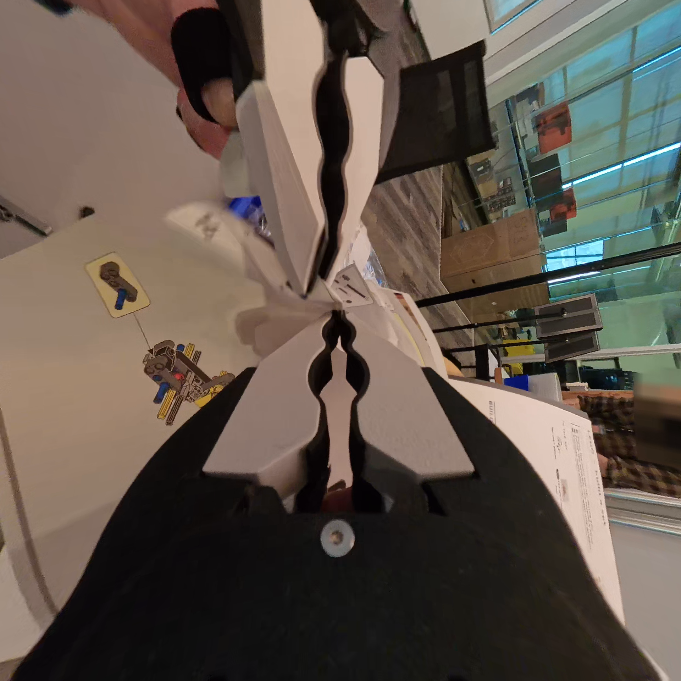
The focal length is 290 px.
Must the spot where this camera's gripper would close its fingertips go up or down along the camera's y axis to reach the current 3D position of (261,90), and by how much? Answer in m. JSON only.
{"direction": "up", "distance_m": 0.059}

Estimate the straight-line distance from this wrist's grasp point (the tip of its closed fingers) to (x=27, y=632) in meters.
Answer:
0.38

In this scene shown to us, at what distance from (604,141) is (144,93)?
6217 millimetres

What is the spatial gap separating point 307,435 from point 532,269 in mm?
3501

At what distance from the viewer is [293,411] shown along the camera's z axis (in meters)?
0.08

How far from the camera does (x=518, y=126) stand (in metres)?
4.08

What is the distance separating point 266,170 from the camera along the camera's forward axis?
94mm

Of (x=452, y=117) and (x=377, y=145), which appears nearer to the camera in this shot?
(x=377, y=145)

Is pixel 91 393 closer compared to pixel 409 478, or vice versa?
pixel 409 478

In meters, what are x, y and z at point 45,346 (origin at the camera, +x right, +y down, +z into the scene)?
(-0.281, 0.006, 0.273)

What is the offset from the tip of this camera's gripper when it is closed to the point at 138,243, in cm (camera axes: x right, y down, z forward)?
(-24.5, -10.2, 19.3)

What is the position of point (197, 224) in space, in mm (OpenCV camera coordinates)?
(-100, -81, 200)

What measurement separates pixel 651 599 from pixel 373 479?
14.966ft

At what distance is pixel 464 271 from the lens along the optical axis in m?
3.08

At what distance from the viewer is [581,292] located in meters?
4.69

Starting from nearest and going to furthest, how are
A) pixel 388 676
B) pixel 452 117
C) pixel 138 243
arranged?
pixel 388 676 → pixel 138 243 → pixel 452 117

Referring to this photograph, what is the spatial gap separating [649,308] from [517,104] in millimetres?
3498

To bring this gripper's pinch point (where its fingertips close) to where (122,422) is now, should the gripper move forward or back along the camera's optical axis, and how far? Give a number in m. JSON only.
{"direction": "forward", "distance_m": 0.156}

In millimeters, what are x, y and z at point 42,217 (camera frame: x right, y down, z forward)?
(-295, -122, 282)

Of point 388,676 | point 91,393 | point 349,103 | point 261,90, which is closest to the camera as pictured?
point 388,676

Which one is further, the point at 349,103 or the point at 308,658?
the point at 349,103

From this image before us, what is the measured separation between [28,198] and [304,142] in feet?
1.15

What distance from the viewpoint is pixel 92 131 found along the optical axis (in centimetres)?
32.2

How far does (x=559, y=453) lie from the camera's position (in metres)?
0.27

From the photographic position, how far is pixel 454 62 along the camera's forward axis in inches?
37.71

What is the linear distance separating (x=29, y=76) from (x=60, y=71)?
3.3cm

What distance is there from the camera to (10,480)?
0.25 metres
